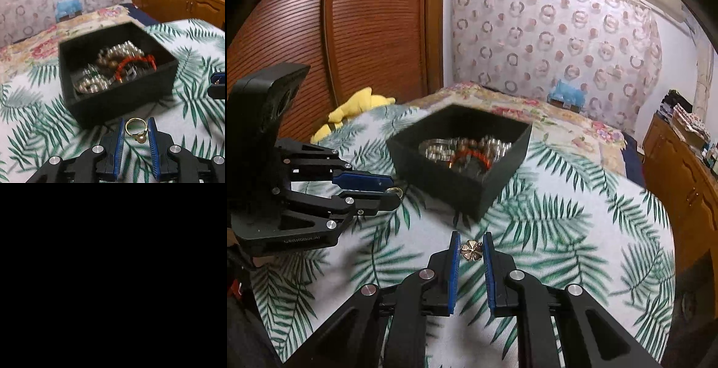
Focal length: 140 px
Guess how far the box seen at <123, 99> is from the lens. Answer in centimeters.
~15.2cm

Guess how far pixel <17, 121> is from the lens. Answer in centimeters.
~19.2cm

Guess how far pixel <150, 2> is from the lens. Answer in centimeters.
~155.6cm

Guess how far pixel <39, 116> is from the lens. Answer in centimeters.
~19.3cm

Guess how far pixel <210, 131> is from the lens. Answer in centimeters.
~13.9cm

